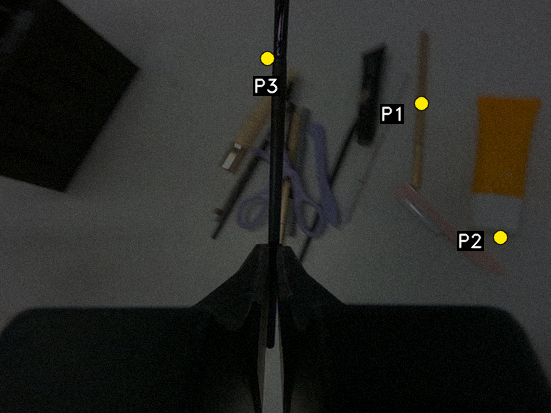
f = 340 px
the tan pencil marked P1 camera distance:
29 centimeters
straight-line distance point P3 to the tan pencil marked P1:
16 centimeters
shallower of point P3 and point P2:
point P2
